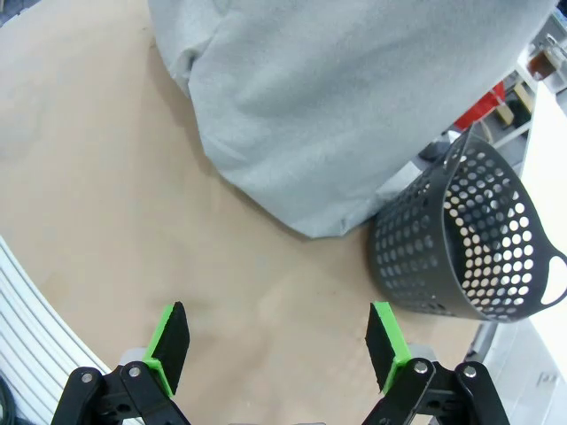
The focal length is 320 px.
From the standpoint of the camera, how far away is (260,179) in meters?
0.389

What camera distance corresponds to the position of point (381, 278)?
45.3 cm

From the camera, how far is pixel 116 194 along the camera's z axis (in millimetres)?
407

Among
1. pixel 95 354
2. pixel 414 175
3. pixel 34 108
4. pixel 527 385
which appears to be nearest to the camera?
pixel 95 354

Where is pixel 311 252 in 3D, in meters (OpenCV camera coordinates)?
(0.039, 0.047, 0.467)

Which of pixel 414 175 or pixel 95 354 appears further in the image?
pixel 414 175

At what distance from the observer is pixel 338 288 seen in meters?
0.464

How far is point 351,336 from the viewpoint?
0.448 meters

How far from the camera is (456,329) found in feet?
1.667

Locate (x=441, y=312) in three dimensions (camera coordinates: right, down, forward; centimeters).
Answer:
(20.7, 12.1, 37.7)

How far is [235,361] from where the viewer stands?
39.4 centimetres

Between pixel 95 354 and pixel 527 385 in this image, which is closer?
pixel 95 354

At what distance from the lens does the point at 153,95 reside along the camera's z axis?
464mm

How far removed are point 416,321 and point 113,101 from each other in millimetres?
613

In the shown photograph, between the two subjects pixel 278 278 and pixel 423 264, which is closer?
pixel 423 264

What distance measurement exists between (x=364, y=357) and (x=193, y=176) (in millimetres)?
369

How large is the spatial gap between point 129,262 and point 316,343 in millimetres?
280

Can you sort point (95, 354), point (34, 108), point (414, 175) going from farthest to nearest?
point (414, 175) > point (34, 108) > point (95, 354)

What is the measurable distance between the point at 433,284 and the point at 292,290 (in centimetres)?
19.3

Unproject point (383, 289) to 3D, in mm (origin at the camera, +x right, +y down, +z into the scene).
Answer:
(149, 104, 463)

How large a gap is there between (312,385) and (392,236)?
235 millimetres

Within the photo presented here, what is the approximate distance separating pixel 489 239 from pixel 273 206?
361 millimetres

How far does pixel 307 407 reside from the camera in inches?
15.80
